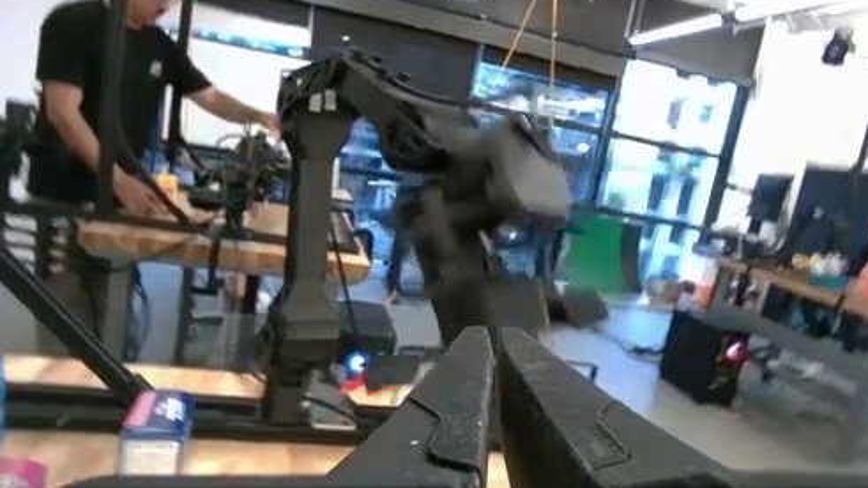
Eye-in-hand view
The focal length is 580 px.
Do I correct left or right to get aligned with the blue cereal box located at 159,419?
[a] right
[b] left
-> [b] left
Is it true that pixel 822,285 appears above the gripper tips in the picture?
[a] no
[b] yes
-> [b] yes
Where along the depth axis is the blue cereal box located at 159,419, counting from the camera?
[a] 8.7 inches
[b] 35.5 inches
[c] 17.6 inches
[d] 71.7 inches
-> [c] 17.6 inches
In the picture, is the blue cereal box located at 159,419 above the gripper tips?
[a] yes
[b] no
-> [b] no
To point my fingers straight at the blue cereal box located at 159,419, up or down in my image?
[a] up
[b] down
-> [b] down
